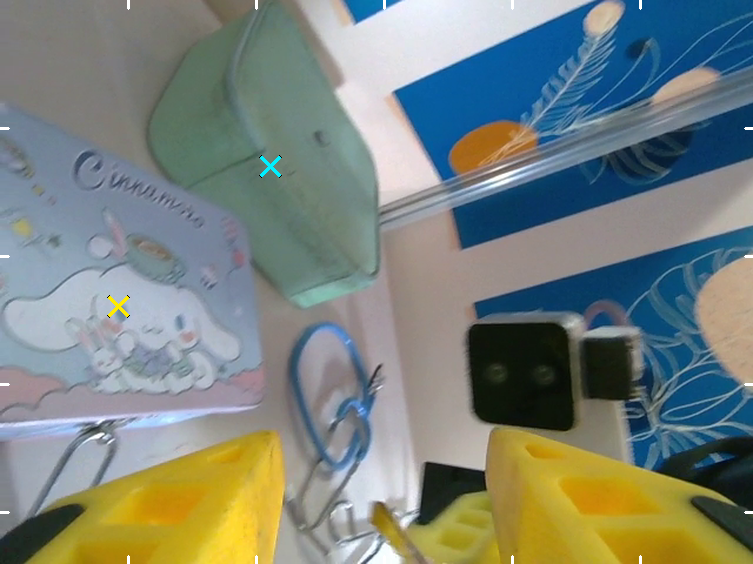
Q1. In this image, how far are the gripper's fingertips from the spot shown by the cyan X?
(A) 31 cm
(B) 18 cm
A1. (A) 31 cm

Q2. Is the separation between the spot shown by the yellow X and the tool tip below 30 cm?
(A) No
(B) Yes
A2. (B) Yes

